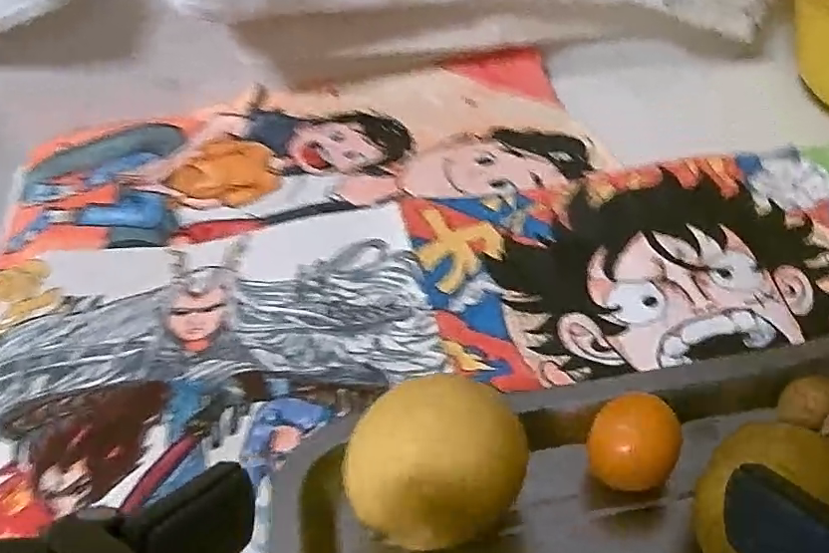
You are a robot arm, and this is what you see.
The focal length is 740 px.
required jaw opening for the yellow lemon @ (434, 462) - 5.6cm
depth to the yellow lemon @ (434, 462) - 21.8cm
